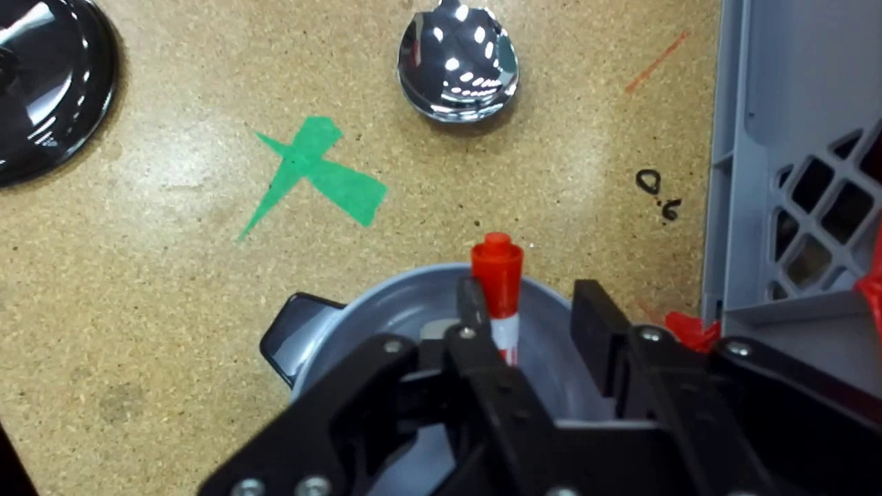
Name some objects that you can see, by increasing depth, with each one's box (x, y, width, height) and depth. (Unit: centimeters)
red plastic object: [471, 232, 53, 87]; 15.8 cm
gray pot: [260, 263, 352, 233]; 17.1 cm
silver metal spoon: [398, 0, 121, 123]; 23.0 cm
black pot lid: [0, 0, 119, 187]; 24.9 cm
green tape: [239, 116, 148, 124]; 25.0 cm

